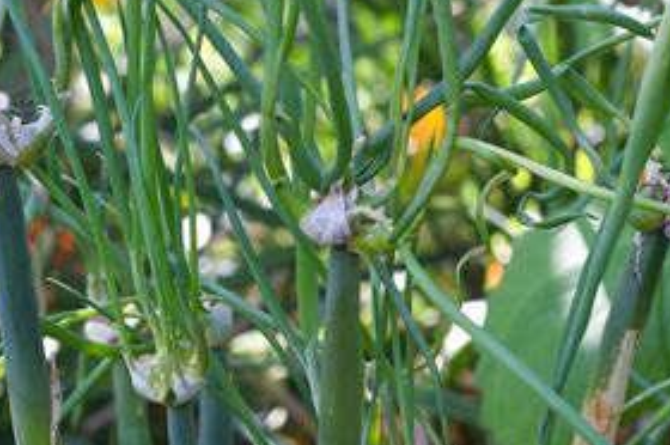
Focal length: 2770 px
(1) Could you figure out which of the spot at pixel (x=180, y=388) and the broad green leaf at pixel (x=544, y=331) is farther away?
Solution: The broad green leaf at pixel (x=544, y=331).
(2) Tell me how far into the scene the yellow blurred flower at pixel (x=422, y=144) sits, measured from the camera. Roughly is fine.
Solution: 157 centimetres.
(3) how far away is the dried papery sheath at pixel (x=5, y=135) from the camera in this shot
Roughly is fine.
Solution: 93 centimetres.
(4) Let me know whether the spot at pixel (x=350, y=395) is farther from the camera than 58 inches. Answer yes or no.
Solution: No.
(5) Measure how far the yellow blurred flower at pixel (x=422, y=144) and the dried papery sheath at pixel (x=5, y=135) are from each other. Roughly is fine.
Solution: 66 centimetres.
